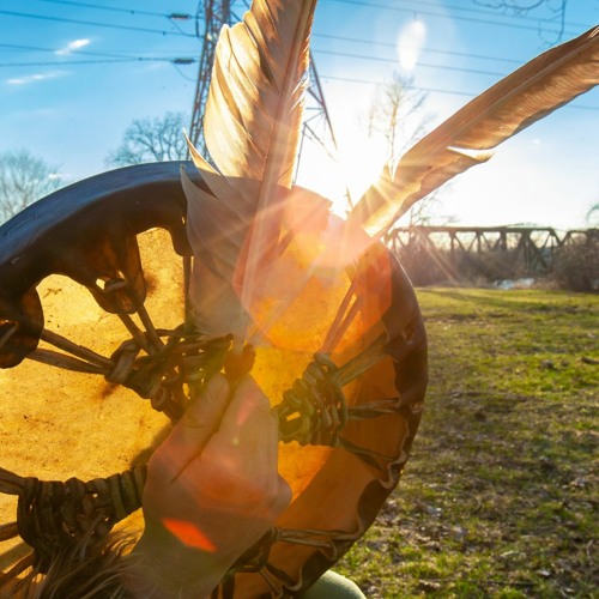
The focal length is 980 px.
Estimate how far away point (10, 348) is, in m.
0.576
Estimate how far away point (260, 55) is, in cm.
62.1
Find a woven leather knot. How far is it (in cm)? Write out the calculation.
Position in the image: (74, 510)
Edges: (18, 531), (144, 483)
Size in pixels = sqrt((144 - 18)^2 + (531 - 483)^2) = 135 px
Real size: about 8.5 cm
Distance = focal length * real size / size in pixels = 980 * 8.5 / 135 = 61.7 cm
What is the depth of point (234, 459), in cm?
54.3
